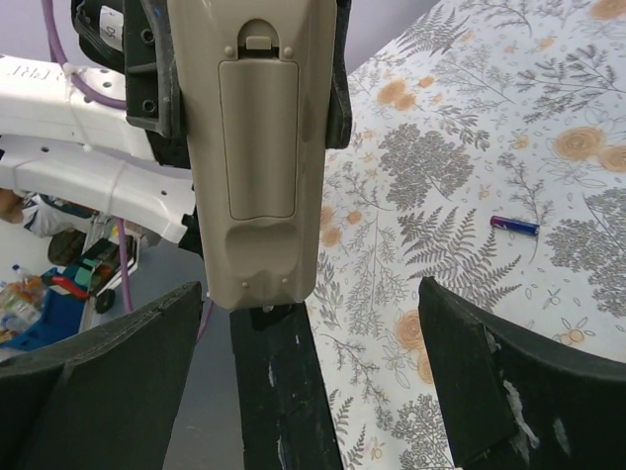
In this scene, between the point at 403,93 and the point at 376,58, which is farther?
the point at 376,58

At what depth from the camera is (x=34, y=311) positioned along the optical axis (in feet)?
6.526

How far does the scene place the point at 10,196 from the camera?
120.8 centimetres

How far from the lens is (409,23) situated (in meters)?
0.664

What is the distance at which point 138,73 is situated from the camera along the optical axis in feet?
0.569

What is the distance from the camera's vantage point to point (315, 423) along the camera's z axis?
0.397 metres

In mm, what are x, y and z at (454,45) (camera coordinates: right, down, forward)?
(198, -266, 542)

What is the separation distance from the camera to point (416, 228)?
435 millimetres

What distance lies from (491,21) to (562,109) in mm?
202

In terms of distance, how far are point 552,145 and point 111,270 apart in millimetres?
856

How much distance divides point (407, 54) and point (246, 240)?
0.552 metres

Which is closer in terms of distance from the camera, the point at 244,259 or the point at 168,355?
the point at 168,355

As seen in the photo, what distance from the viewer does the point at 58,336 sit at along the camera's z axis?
77.42 inches

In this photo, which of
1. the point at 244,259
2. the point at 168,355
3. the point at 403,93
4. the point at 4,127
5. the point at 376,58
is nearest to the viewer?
the point at 168,355

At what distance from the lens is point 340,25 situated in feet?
0.548

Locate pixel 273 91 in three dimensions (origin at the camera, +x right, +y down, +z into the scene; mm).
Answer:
(-12, -44, 120)

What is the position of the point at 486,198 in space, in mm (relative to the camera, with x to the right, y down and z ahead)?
(179, -38, 399)

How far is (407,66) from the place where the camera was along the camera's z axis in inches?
22.99

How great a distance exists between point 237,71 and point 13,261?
8.736 feet

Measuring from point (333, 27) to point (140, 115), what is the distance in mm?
104

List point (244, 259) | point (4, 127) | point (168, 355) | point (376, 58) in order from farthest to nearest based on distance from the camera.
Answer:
point (376, 58), point (4, 127), point (244, 259), point (168, 355)

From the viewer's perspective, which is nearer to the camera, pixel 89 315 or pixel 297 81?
pixel 297 81

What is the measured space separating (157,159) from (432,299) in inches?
11.03
